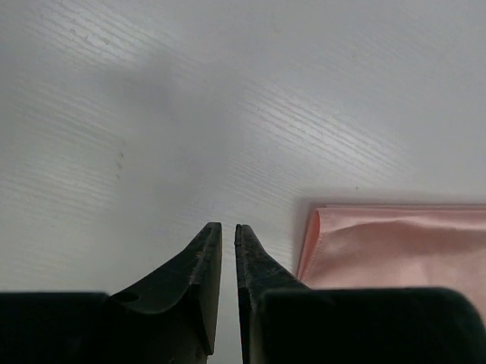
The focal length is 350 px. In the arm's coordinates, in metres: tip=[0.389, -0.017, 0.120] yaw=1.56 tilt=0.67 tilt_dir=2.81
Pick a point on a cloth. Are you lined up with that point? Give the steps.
Cloth: at (467, 249)
Going straight down, the gripper lands at: (196, 176)
Error right in the picture ≈ 0.248 m
Error up in the picture ≈ -0.084 m
Picture right, in the arm's axes = (cos(yaw), sin(yaw)) = (cos(1.56), sin(1.56)) = (0.011, 1.000)
Picture up, in the arm's axes = (-sin(yaw), cos(yaw)) = (-1.000, 0.011)
Move = error right · picture right + error up · picture up = 0.248 · (0.011, 1.000) + (-0.084) · (-1.000, 0.011) = (0.087, 0.247) m
Target = tip + move = (0.389, -0.017) + (0.087, 0.247) = (0.476, 0.230) m
Length of the move = √(0.087² + 0.247²) = 0.262 m
Lined up (within 0.02 m)? 0.262 ≥ 0.02, so no
